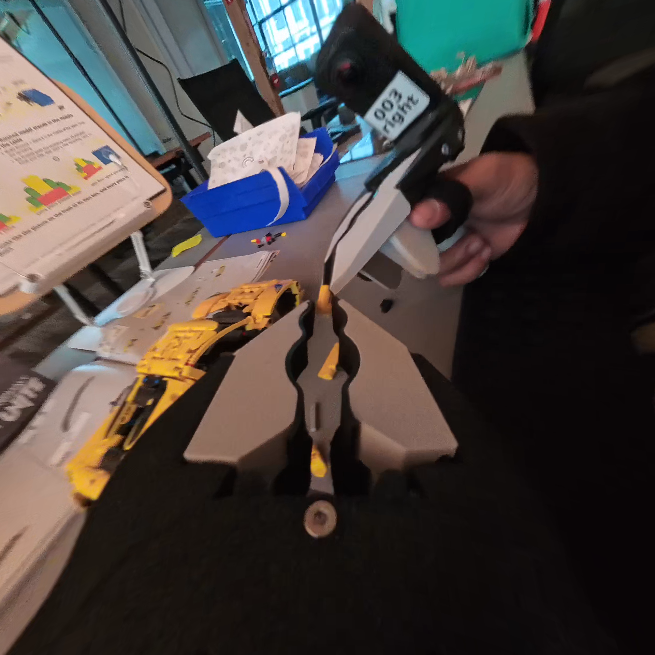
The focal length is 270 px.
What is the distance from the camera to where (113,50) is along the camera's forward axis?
129.03 inches

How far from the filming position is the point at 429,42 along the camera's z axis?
97.8 cm

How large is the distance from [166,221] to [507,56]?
13.162 ft

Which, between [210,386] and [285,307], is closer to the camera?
[210,386]

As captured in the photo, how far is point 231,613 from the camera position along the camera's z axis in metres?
0.040

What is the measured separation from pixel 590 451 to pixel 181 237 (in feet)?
11.760

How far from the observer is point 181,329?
0.867ft

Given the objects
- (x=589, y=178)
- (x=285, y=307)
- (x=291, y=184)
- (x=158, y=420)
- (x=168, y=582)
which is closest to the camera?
(x=168, y=582)

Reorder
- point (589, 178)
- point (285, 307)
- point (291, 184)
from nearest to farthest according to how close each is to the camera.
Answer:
point (589, 178) → point (285, 307) → point (291, 184)

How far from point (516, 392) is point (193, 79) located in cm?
159.6

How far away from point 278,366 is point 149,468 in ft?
0.137

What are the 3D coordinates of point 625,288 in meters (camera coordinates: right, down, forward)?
(0.205, -0.027, 0.190)

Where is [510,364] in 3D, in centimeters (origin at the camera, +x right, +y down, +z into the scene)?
(11.9, 2.4, 17.9)

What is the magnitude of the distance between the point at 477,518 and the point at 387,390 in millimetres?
35

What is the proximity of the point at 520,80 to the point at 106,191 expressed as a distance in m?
0.959

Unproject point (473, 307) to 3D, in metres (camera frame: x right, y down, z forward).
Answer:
(0.120, -0.016, 0.226)

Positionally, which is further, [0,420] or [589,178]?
[0,420]

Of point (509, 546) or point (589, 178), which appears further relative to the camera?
point (589, 178)

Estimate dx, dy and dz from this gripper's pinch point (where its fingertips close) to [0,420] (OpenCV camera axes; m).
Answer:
(-0.412, 0.132, 0.194)

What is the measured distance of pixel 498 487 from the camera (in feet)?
0.191

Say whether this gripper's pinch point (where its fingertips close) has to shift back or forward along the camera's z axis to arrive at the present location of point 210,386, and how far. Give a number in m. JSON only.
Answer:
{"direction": "back", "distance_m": 0.070}

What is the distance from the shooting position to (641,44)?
0.695 m

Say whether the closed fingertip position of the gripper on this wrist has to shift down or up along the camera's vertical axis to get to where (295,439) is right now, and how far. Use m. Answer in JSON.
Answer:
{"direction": "down", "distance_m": 0.044}

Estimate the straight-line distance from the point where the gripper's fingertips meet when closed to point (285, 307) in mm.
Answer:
187

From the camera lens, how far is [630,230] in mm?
192

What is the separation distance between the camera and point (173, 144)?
394.0cm

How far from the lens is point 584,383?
15.6 centimetres
